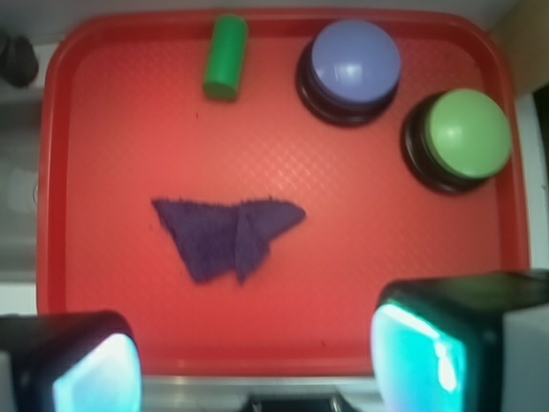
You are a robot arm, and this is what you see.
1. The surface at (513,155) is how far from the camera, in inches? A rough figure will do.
11 in.
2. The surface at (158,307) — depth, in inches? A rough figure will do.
10 in.
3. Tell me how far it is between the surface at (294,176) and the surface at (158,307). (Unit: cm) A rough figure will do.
16 cm.
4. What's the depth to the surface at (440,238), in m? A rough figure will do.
0.27 m.
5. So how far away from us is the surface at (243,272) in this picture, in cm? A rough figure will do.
25 cm.
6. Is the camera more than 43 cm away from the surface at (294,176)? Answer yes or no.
No.
